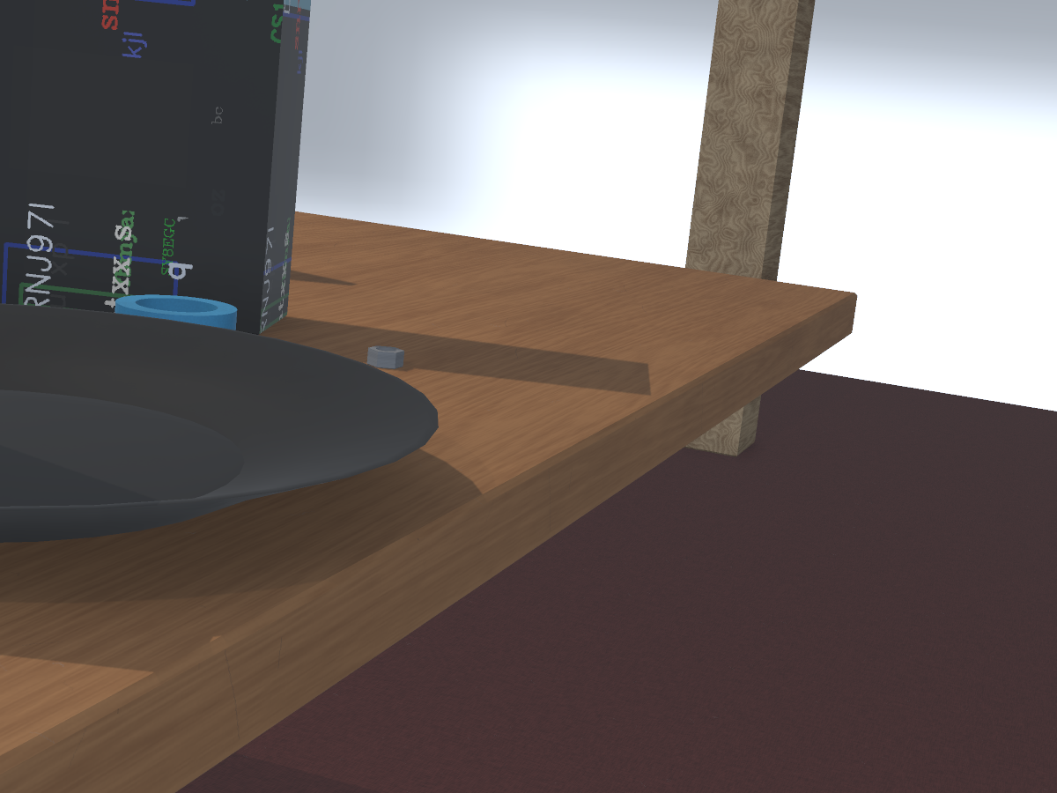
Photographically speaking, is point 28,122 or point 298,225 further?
point 298,225

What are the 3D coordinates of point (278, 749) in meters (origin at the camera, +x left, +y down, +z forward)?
(0.294, 0.416, 1.878)

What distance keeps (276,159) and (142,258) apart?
72 millimetres

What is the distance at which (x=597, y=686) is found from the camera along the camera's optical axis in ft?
7.146

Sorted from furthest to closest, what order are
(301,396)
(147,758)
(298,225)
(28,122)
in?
1. (298,225)
2. (28,122)
3. (301,396)
4. (147,758)

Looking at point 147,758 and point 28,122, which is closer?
point 147,758

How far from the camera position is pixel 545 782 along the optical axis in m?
1.865

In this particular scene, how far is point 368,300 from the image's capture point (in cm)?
82.4

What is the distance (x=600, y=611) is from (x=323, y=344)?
6.067 feet

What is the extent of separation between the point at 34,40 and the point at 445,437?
10.88 inches

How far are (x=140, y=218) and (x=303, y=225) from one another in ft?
1.521

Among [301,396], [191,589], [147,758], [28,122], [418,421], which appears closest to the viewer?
[147,758]

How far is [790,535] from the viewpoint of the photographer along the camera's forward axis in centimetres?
304.5

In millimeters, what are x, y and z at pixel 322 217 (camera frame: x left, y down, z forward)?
(157, -136, 1213)

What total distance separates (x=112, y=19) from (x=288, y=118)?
0.084 m

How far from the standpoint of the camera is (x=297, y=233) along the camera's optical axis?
1.085m

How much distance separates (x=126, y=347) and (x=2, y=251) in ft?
0.555

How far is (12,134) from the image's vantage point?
67.8 centimetres

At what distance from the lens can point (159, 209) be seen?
681 mm

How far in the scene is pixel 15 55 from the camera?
672 mm

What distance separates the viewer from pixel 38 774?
10.99 inches

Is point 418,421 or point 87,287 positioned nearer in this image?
point 418,421

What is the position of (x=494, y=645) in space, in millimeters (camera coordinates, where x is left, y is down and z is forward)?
(49, 358, 2293)
